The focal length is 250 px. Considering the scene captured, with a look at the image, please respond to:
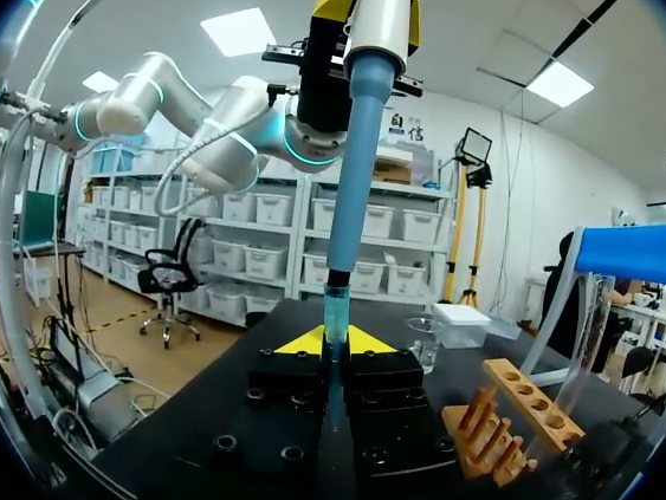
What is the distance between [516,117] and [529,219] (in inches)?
49.34

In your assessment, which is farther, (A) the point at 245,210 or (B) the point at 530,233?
(B) the point at 530,233

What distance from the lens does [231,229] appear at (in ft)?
7.732

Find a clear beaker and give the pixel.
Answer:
[426, 342]

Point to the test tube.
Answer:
(335, 311)

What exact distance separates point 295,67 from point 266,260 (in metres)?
2.026

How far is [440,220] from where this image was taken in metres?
2.001

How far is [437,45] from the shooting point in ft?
4.724

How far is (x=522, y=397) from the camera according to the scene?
146 mm

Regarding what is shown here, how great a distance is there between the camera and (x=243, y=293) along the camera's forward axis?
202.2cm

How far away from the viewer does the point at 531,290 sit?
6.590ft

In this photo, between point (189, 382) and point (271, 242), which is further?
point (271, 242)

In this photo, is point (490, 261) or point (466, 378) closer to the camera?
point (466, 378)

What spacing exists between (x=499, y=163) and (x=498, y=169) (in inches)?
3.01

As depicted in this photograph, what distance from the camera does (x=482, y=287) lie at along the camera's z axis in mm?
2211

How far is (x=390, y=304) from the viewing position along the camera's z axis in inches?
81.14

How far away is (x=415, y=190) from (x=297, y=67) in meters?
1.823

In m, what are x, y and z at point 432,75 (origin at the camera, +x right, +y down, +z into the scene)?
(0.988, -1.728, 1.890)

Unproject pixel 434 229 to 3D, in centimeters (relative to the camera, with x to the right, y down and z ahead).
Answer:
(76.8, -14.7, 177.7)
